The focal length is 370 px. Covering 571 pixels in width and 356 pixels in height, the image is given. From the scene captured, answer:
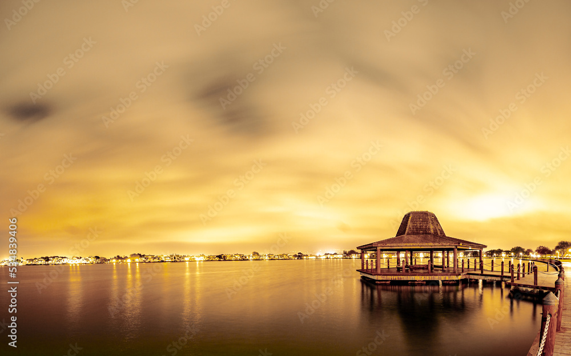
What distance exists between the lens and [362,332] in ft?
67.2

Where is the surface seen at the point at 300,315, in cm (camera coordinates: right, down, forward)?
(105, 992, 2662)

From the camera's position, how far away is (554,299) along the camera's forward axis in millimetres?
8672

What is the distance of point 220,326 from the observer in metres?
23.4

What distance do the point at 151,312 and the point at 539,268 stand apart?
59191 millimetres

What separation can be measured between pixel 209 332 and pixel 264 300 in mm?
13737

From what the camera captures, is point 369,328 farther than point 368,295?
No

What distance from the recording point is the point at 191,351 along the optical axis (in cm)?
1781

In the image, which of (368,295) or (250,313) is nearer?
(250,313)

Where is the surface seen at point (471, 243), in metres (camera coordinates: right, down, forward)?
(18.76, 6.57, 37.12)

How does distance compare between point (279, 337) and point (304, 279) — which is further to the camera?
point (304, 279)

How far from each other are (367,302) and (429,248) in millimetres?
10961

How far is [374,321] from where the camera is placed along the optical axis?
22891mm

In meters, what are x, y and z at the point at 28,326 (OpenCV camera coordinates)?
(-17.16, 9.90, 24.53)

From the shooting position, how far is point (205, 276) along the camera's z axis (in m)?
79.8

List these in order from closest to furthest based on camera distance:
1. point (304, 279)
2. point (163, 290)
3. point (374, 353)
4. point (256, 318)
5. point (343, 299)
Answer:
point (374, 353) < point (256, 318) < point (343, 299) < point (163, 290) < point (304, 279)

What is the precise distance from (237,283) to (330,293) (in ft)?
72.2

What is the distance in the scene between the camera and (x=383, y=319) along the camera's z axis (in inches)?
915

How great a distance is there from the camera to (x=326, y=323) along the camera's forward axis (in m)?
23.3

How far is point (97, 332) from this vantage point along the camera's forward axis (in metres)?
22.1

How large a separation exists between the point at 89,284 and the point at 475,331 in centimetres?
5927

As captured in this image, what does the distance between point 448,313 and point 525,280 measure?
9245mm

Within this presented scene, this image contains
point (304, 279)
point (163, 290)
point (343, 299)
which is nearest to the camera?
point (343, 299)
